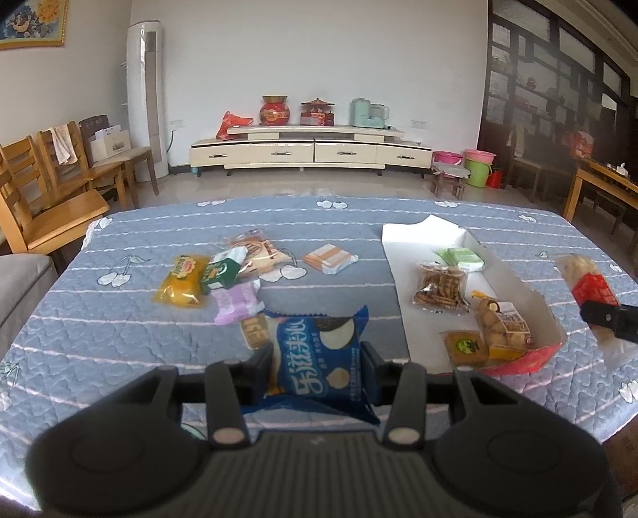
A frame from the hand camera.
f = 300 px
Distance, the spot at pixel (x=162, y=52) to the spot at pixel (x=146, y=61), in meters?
It comes to 0.26 meters.

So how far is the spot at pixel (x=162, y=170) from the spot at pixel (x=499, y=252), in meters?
~3.07 meters

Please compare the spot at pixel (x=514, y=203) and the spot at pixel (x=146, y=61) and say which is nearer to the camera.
the spot at pixel (x=146, y=61)

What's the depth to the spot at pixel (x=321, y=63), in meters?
Close to 2.32 meters.

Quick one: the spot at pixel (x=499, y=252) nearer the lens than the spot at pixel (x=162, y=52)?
Yes

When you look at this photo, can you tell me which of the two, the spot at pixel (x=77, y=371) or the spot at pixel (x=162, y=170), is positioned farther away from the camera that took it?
I'd go with the spot at pixel (x=162, y=170).

